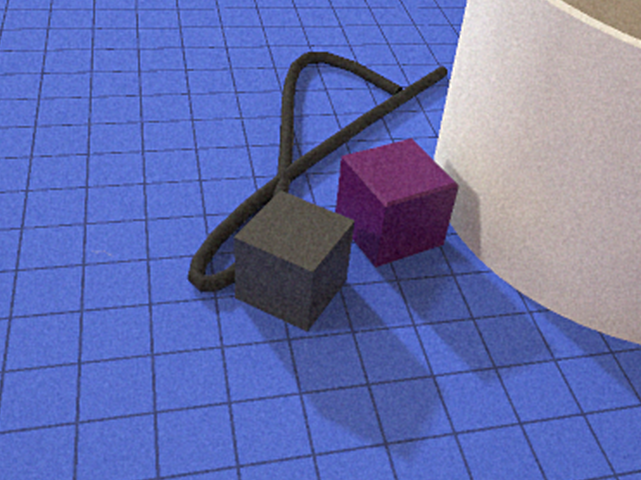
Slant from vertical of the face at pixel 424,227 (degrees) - 0 degrees
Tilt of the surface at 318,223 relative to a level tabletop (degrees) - 0 degrees
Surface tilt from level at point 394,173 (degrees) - 0 degrees
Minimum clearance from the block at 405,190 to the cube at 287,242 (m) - 0.013 m
